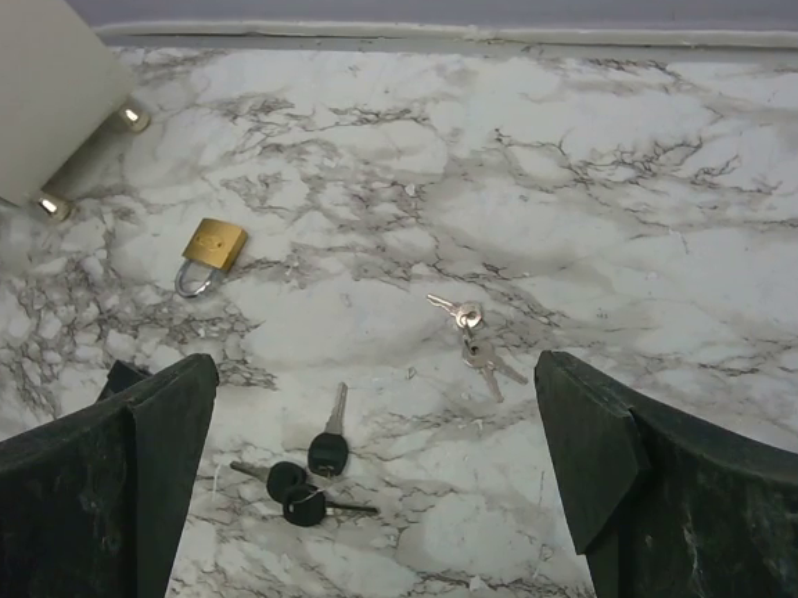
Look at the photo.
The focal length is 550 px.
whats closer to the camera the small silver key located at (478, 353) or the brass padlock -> Should be the small silver key.
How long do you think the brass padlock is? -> I'd say 7.2 cm.
